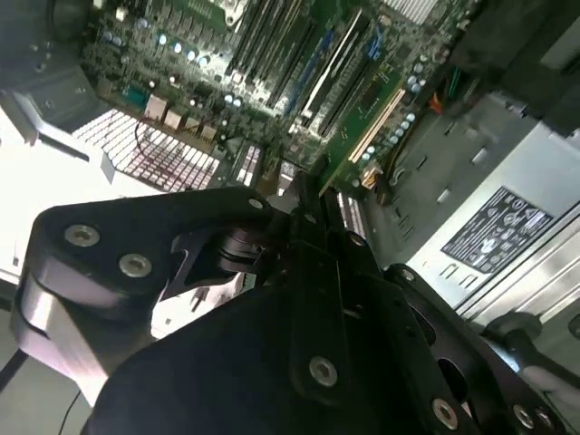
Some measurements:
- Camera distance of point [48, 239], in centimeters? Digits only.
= 6.9
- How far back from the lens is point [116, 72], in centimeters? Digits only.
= 35.8
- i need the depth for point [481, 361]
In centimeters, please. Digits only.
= 9.4
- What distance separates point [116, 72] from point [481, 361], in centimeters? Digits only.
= 39.1
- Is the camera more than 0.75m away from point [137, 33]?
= No
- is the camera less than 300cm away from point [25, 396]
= Yes
